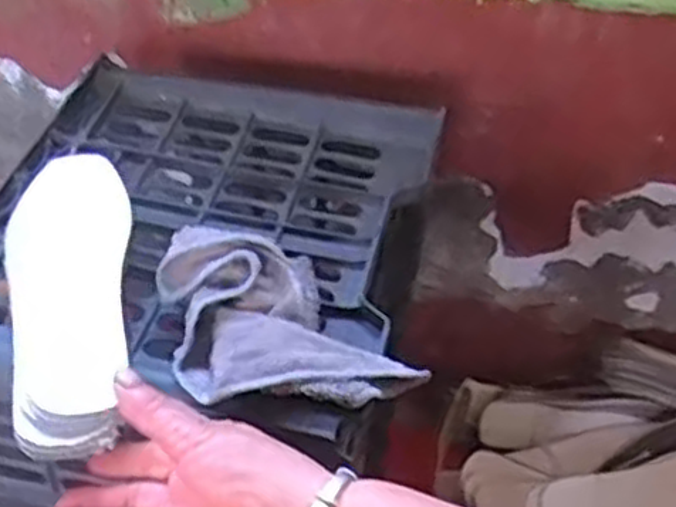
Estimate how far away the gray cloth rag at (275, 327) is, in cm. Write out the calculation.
Edges: (172, 369), (429, 373)
Real size ≈ 14.2 cm
Apparent size = √((429 - 172)² + (373 - 369)²) = 257 px
Focal length ≈ 940 px
Depth = focal length × real size / apparent size = 940 × 14.2 / 257 = 51.9 cm
